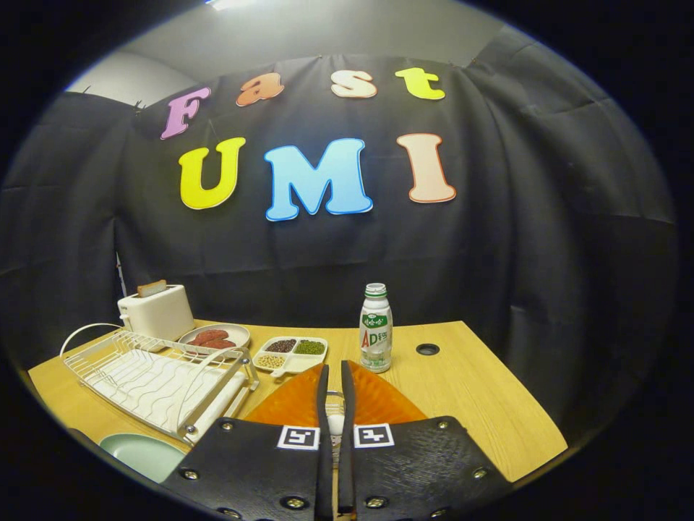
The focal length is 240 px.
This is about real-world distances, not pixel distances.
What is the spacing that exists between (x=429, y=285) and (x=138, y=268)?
1.21 metres

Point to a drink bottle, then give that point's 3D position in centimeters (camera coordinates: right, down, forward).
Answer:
(376,327), at (5.1, 13.1, 38.9)

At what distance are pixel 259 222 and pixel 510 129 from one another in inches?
38.55

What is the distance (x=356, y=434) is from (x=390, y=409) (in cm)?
2.5

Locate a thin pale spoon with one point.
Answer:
(335,421)

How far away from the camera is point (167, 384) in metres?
0.30

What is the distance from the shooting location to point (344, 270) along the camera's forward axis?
0.76 metres

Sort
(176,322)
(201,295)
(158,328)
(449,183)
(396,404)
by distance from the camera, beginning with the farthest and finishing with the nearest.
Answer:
(201,295)
(449,183)
(176,322)
(158,328)
(396,404)

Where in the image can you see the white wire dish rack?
[159,376]

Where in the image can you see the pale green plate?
(141, 452)

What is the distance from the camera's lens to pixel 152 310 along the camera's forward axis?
0.43 m

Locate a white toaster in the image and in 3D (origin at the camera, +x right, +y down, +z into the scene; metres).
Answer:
(156,311), at (-0.485, 0.143, 0.447)

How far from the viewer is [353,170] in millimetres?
715

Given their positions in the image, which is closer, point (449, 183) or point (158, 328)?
point (158, 328)

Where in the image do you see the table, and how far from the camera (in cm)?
[483, 391], 29.2 cm

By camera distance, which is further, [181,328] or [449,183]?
[449,183]

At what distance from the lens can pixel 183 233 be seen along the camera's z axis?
75.8cm

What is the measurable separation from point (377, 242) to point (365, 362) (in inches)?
17.28

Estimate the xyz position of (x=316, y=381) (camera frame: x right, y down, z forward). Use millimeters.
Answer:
(-16, 72, 108)

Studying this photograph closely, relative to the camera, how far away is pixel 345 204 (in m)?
0.73

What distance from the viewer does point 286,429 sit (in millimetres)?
60

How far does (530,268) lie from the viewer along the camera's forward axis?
23.06 inches

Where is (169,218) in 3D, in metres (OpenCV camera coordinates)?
(-0.715, -0.207, 0.751)
